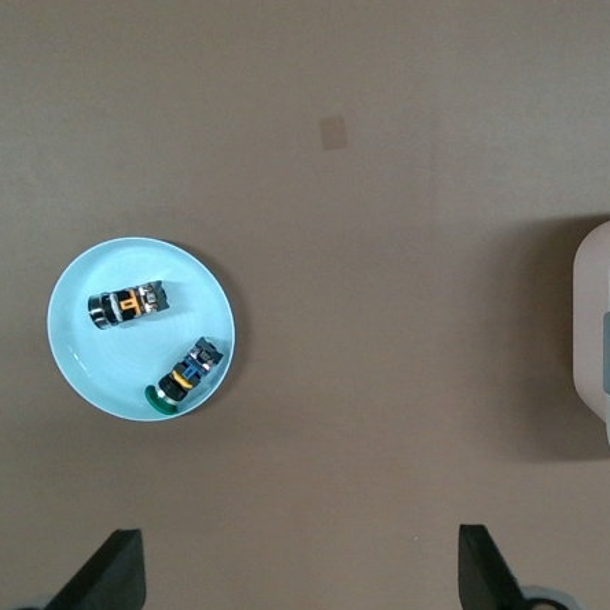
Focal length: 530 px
Is the breadth of the light blue plate at (109, 364) smaller than 8 centimetres? Answer in JSON.
=> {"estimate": false}
